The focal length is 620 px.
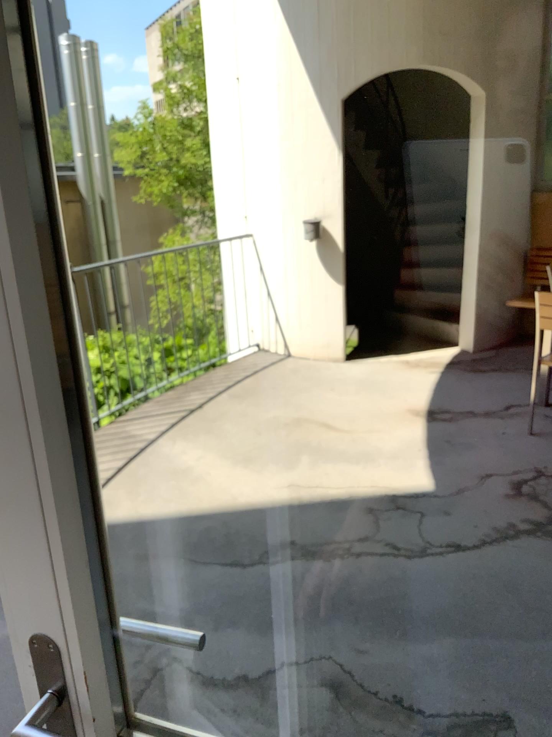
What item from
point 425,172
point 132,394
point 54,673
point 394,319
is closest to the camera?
point 54,673

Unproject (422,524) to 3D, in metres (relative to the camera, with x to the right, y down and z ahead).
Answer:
(0.28, 0.31, 1.16)

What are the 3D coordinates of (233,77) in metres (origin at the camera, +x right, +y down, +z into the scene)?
(-0.07, -0.44, 0.97)

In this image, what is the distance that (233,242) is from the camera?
1.03m

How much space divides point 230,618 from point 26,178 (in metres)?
1.84

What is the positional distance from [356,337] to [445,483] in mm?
1226

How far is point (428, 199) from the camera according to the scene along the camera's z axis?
90cm

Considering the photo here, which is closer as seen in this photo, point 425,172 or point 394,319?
point 425,172

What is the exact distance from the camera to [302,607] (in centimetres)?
213

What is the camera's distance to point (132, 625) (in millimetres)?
1493

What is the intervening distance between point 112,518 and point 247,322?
0.60 m

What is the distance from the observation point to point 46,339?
0.58 m

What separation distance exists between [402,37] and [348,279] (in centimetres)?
91

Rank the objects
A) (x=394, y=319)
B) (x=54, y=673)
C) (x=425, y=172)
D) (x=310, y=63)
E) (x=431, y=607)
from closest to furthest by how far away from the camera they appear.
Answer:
(x=54, y=673), (x=425, y=172), (x=394, y=319), (x=431, y=607), (x=310, y=63)

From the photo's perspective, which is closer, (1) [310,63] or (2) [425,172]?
(2) [425,172]

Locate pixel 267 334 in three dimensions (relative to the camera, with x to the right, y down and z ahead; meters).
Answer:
(-0.01, -0.05, 1.13)

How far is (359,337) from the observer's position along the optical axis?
2299mm

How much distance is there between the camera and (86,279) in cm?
140

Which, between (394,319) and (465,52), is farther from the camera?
(465,52)

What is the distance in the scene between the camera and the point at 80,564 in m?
0.62

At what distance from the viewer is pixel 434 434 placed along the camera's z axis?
3.74ft

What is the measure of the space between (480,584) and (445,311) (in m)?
0.57

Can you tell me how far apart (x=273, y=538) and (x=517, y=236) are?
3.68 ft
